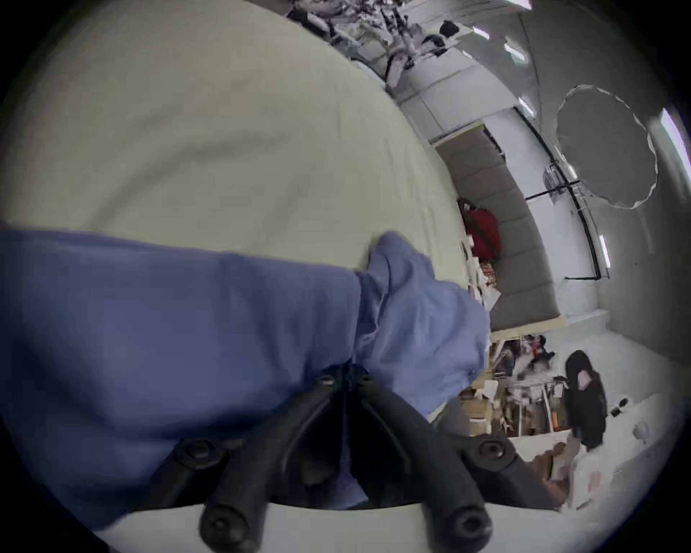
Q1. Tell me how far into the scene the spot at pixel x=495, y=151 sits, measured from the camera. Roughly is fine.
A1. About 0.78 metres.

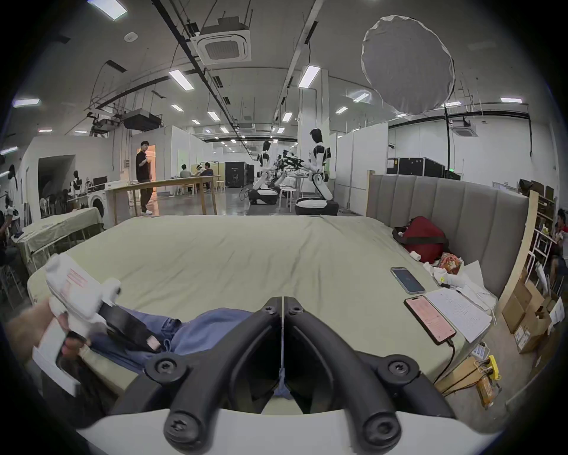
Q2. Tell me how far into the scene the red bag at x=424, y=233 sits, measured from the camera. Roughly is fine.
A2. About 0.56 metres.

